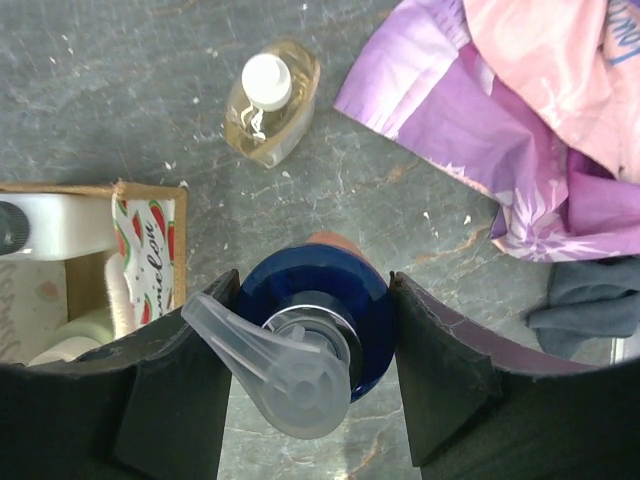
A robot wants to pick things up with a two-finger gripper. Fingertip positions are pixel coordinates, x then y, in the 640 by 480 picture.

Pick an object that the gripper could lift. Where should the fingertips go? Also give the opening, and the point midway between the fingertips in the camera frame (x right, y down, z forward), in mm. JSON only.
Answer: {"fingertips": [[234, 62], [303, 125]], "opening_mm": 62, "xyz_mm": [-34, -100, 266]}

